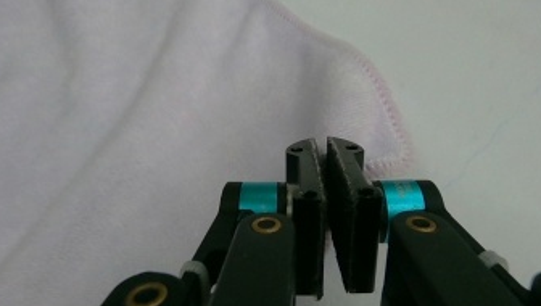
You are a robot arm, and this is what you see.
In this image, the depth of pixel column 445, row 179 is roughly 13.1cm.
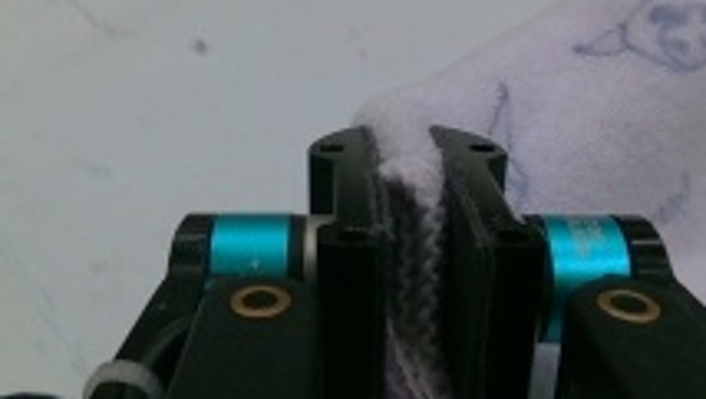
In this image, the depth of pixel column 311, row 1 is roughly 26.4cm.
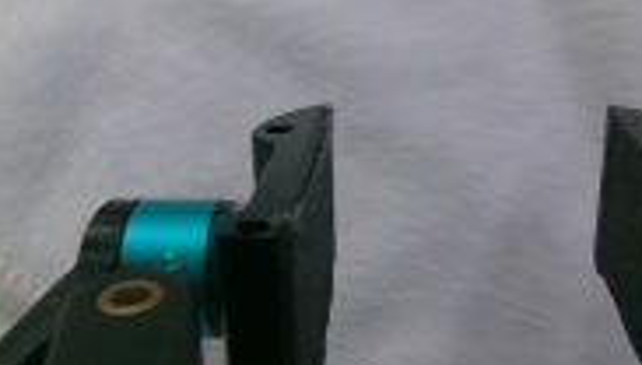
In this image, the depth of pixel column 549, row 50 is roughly 15.9cm.
